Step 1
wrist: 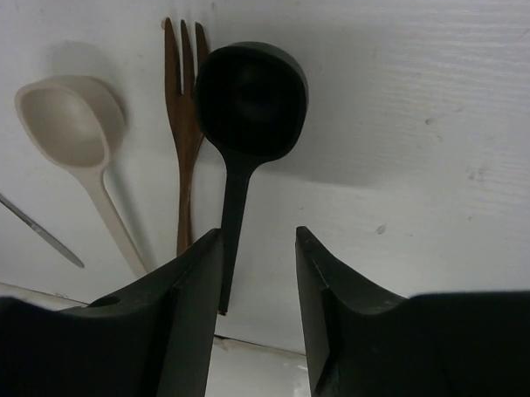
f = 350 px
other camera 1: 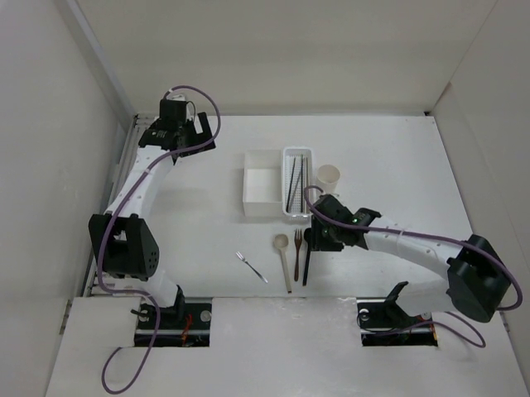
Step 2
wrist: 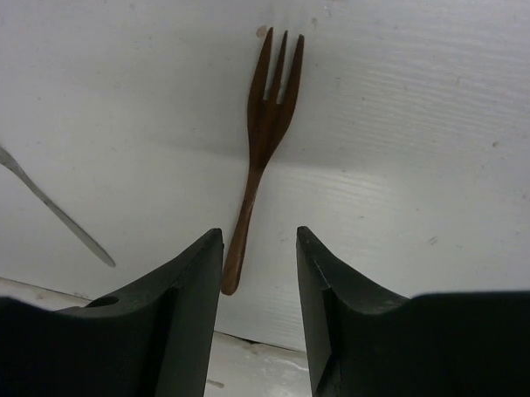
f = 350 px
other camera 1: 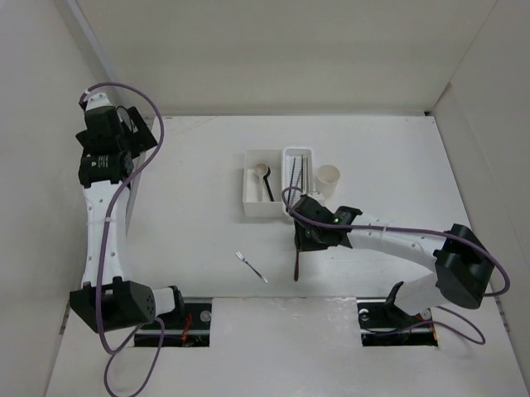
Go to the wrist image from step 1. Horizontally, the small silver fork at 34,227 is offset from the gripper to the left.
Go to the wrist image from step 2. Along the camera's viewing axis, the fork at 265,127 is eighteen centimetres out.
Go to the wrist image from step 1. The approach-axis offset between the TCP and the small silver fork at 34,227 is five centimetres.
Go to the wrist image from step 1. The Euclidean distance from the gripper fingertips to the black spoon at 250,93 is six centimetres.
